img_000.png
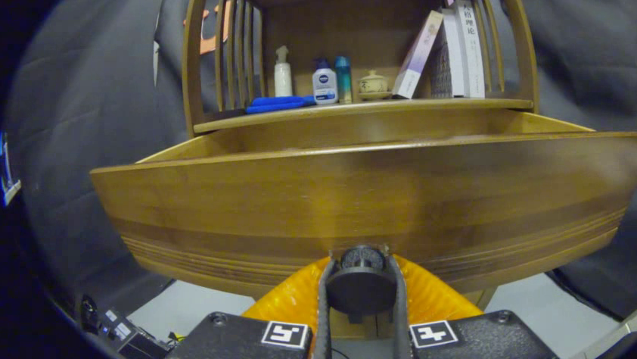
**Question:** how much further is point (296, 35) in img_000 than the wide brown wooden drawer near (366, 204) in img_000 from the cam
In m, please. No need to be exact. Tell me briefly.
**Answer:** Roughly 0.43 m farther from the camera.

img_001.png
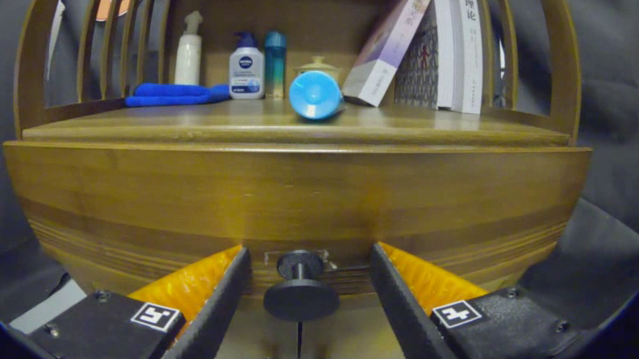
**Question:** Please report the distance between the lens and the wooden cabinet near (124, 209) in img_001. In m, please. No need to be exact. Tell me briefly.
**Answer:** Estimated at 0.14 m.

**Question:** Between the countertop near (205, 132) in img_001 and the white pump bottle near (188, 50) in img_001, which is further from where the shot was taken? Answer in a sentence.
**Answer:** It would be the white pump bottle.

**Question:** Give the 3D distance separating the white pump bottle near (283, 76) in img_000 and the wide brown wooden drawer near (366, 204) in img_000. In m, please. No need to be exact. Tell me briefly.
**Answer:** Roughly 0.55 m.

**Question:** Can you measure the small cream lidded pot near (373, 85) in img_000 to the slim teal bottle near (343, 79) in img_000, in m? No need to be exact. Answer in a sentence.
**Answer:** My estimate is 0.10 m.

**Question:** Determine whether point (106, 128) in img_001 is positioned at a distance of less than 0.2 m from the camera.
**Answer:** Yes

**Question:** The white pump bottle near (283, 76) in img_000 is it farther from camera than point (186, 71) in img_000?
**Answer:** Yes

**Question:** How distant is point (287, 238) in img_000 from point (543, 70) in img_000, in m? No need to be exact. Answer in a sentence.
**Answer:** The distance is about 1.11 m.

